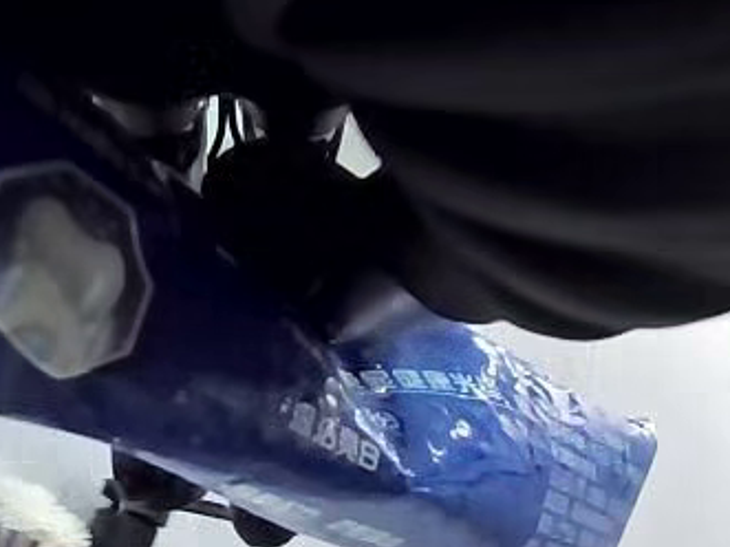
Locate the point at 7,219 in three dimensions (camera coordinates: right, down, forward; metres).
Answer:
(-0.040, -0.006, 0.071)

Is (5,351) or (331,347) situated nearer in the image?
(5,351)

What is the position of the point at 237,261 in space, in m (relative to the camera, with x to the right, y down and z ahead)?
(-0.020, -0.002, 0.102)

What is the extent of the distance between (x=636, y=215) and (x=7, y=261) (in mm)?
66

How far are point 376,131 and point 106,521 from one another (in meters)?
0.441

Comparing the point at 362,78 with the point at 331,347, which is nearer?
the point at 362,78

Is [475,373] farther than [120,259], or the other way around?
[475,373]

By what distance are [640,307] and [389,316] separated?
0.036m

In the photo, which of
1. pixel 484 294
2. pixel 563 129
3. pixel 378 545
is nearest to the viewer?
pixel 563 129

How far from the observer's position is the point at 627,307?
9.0 centimetres

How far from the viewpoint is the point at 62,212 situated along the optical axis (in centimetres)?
7.7

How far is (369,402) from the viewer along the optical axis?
12.1cm

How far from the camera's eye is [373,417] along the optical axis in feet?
0.396

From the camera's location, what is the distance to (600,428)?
156 mm

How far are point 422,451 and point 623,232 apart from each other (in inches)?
2.54

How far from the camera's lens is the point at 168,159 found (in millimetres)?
100

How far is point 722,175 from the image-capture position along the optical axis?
70 mm

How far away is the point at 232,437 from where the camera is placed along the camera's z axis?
0.101m

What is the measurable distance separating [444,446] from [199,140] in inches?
2.81

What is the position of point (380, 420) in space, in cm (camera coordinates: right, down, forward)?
(0.3, 2.7, 12.2)

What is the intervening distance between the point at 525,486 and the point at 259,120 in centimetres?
8.6

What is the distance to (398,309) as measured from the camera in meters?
0.108

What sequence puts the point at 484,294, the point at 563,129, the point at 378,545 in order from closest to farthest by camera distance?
the point at 563,129 → the point at 484,294 → the point at 378,545
